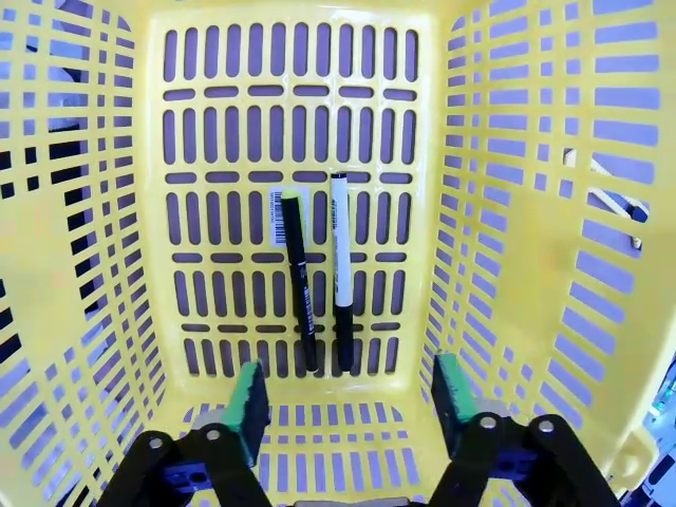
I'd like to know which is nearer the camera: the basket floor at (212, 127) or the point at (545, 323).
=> The point at (545, 323) is the nearer one.
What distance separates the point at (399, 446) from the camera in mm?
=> The point at (399, 446) sits about 241 millimetres away.
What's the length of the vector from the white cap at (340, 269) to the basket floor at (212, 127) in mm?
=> It comes to 121 millimetres.
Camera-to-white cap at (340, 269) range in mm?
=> It's about 243 millimetres away.
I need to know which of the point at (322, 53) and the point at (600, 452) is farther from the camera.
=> Farther: the point at (322, 53)
